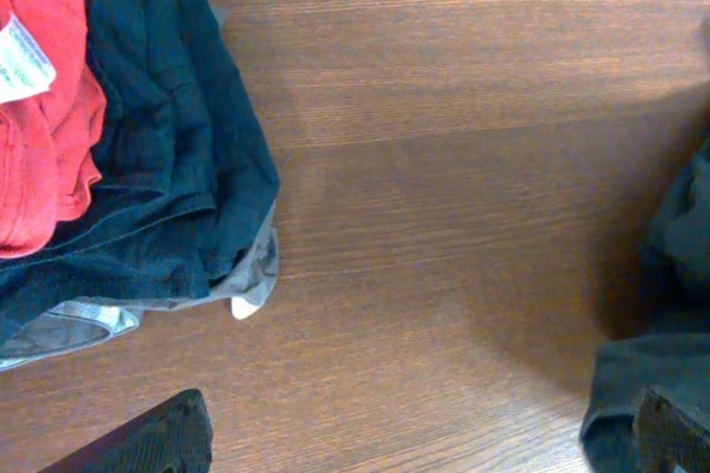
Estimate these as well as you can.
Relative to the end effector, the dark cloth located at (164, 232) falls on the left.
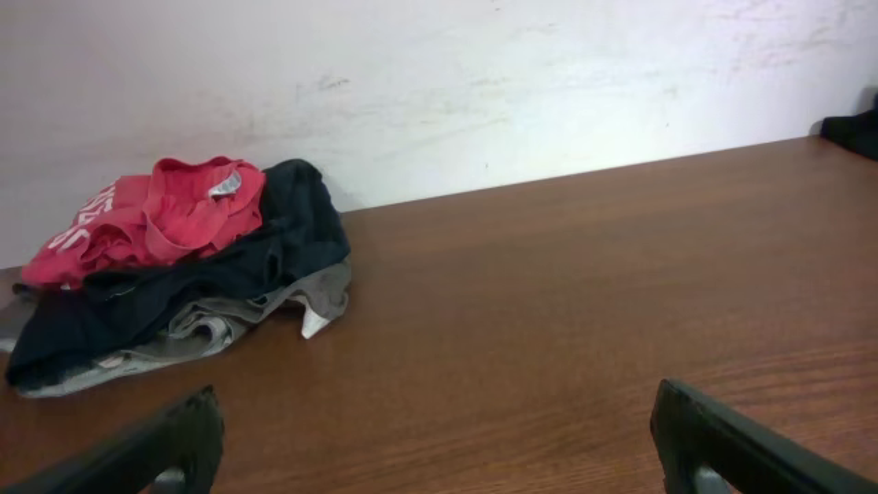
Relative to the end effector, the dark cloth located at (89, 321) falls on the left.
